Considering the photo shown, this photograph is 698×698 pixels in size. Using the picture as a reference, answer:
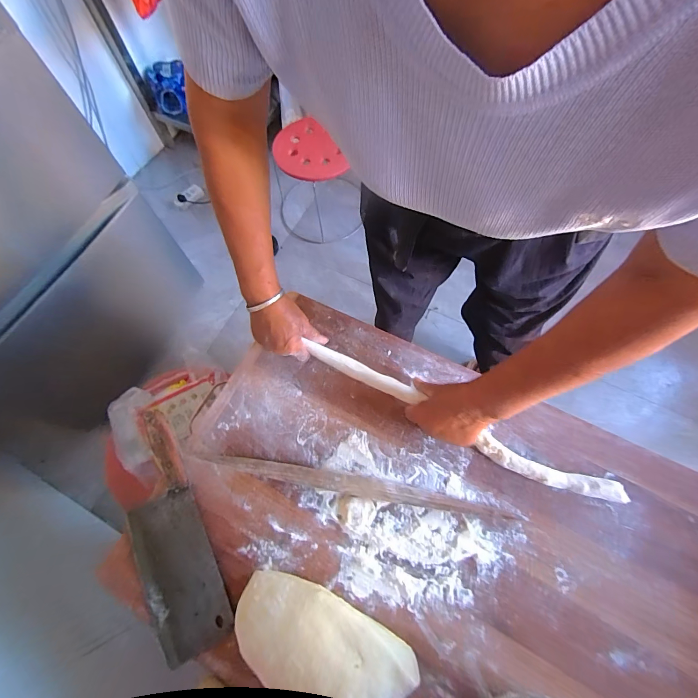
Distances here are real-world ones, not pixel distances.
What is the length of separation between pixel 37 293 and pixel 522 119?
95.1cm

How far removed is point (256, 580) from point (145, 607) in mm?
151

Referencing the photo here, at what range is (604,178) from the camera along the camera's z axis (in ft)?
0.646

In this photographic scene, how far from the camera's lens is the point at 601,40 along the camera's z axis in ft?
0.497

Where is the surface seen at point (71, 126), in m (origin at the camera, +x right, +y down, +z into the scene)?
(-0.662, -0.532, 0.814)

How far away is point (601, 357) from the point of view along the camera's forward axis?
30.5 cm

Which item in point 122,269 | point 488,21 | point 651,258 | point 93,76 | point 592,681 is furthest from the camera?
point 93,76

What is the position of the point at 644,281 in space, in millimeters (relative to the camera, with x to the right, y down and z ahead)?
(243, -55, 280)

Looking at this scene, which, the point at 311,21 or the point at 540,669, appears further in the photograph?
the point at 540,669

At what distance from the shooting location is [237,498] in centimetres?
46.8

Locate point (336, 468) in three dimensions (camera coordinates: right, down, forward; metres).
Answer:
(-0.017, 0.165, 0.475)

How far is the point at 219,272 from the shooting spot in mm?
1283

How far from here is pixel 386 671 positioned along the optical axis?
35.6 cm

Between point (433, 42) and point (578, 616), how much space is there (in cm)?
57.0

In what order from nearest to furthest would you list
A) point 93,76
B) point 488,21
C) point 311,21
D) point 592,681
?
point 488,21
point 311,21
point 592,681
point 93,76

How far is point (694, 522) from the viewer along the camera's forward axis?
431mm

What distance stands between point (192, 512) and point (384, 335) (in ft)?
1.208

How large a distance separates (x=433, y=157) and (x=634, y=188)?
121 mm

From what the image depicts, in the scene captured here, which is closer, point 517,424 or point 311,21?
point 311,21

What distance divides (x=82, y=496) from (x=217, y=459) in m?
0.839

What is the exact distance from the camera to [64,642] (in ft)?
3.074

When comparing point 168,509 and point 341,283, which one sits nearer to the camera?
point 168,509

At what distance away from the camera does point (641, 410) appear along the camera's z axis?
1.060 metres
